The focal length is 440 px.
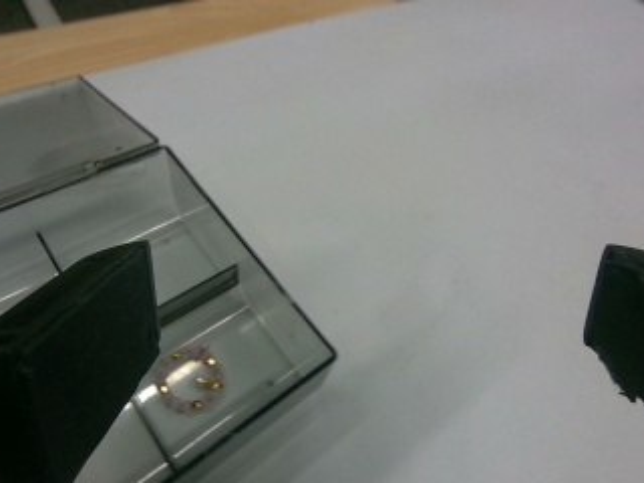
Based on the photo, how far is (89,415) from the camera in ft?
0.22

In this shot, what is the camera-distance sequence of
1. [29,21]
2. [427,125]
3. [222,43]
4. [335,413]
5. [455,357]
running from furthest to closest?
[29,21], [222,43], [427,125], [455,357], [335,413]

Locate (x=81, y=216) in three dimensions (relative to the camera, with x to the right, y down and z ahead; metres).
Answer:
(-0.121, -0.013, 0.221)

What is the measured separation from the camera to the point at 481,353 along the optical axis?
0.21 metres

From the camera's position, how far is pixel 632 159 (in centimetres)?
31.9

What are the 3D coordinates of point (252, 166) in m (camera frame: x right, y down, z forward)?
(-0.041, -0.045, 0.260)

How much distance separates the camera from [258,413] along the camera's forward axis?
13.9 centimetres

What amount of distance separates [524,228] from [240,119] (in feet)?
0.62

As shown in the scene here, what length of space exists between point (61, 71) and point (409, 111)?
0.823 feet

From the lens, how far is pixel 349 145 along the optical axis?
0.28 meters

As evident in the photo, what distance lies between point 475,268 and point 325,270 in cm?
8.5

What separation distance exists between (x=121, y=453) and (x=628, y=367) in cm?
16.9

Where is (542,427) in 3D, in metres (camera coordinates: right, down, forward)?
(0.099, 0.083, 0.192)

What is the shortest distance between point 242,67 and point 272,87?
2.9 cm

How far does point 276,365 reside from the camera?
192 mm

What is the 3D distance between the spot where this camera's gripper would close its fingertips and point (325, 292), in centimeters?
10.6

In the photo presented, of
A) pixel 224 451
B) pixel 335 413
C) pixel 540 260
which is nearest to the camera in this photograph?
pixel 224 451

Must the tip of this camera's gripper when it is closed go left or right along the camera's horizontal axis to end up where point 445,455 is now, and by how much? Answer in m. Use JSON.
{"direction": "right", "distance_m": 0.040}

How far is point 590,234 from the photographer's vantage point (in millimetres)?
267

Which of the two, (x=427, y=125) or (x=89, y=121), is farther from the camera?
(x=427, y=125)

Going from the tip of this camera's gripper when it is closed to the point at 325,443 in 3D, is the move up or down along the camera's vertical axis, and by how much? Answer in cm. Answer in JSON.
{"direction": "down", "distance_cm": 7.4}

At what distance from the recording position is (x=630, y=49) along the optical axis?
1.381ft

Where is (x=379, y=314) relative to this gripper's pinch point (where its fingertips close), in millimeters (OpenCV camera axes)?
(16, 28, 101)

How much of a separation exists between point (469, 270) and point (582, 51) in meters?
0.30

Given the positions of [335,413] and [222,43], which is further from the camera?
[222,43]

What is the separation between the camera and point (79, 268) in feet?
0.24
